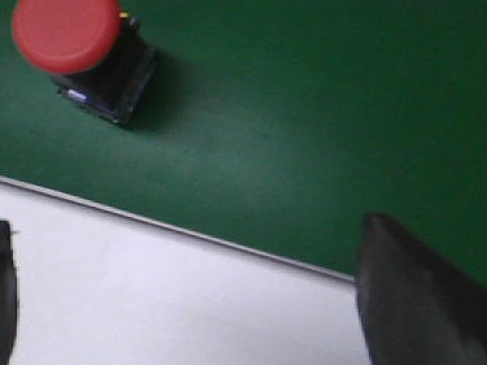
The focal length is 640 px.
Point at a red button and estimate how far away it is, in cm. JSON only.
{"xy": [66, 16], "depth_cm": 20.8}
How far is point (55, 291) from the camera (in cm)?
33.5
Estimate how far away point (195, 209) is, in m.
0.268
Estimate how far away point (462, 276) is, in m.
0.091
